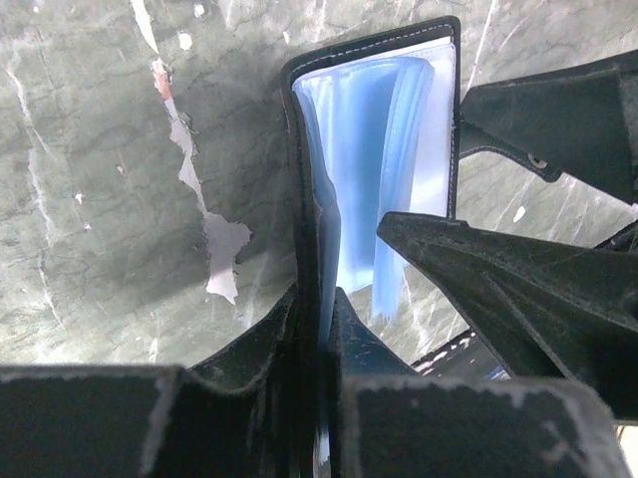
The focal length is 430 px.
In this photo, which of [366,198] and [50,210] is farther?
[366,198]

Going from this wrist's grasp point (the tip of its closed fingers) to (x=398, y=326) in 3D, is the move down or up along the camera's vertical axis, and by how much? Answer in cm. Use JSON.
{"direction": "down", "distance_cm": 2.9}

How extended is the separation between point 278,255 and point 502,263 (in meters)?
0.087

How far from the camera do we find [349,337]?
3.78 inches

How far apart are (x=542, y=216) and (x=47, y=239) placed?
0.258 metres

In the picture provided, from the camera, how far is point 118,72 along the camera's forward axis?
11.4 cm

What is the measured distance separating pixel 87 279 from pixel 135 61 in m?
0.066

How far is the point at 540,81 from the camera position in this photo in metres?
0.138

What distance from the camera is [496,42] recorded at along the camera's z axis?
7.01 inches

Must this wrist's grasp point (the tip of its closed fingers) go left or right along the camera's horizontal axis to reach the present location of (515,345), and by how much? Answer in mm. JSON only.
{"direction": "right", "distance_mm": 59}

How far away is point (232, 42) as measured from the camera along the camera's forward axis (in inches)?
4.92

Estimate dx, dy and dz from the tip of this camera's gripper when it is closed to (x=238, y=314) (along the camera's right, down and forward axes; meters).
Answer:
(-0.032, 0.011, 0.021)

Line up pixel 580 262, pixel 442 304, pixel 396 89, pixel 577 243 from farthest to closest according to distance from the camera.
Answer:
pixel 577 243 > pixel 442 304 > pixel 396 89 > pixel 580 262

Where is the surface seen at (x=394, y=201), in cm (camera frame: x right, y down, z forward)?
(3.1, -1.5, 17.6)

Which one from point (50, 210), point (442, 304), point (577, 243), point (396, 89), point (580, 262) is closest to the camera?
point (580, 262)

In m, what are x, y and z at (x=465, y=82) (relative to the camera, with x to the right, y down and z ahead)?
(0.062, -0.066, 0.179)

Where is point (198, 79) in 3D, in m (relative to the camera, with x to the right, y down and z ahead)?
(-0.034, -0.046, 0.125)

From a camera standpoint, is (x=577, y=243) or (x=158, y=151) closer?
(x=158, y=151)

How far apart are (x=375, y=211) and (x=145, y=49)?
0.338ft

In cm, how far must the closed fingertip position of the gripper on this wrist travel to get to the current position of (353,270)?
4.5

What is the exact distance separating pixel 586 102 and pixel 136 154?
139 millimetres

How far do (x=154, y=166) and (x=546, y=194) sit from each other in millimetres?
225

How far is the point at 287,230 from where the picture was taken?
0.165 m

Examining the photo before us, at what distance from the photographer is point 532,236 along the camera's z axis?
0.875 ft

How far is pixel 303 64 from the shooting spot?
0.138 metres

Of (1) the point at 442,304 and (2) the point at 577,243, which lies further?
(2) the point at 577,243

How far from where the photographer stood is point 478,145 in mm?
187
